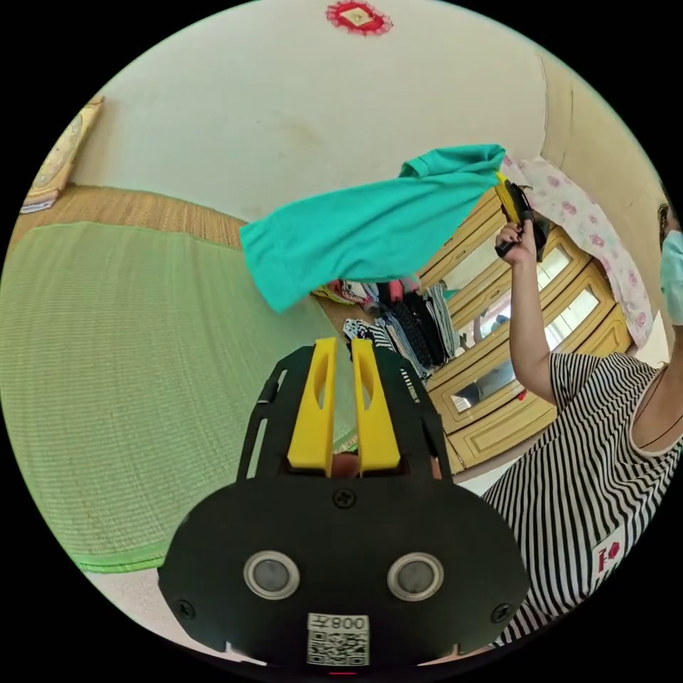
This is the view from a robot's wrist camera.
Taking 2 cm as the threshold, is the spot at pixel (302, 482) beyond it from the camera? Write 1 for yes and 0 for no.
1
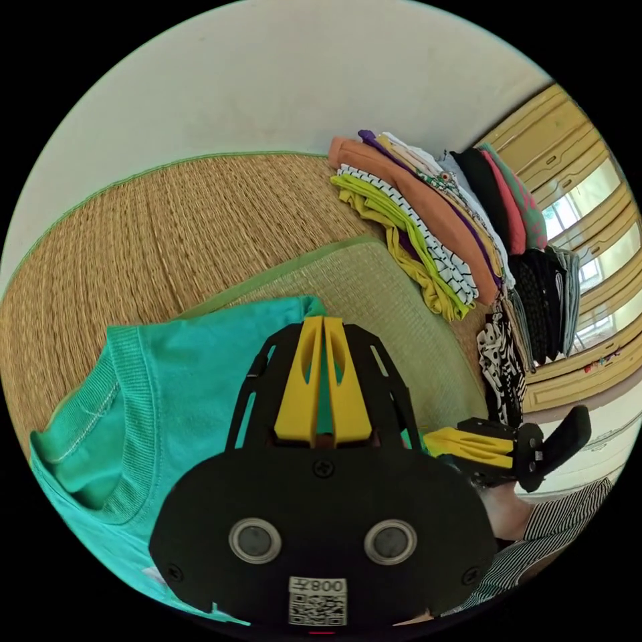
Taking 50 cm as the threshold, is the spot at pixel (394, 343) beyond it from the camera? Write 1 for yes and 0 for no.
0
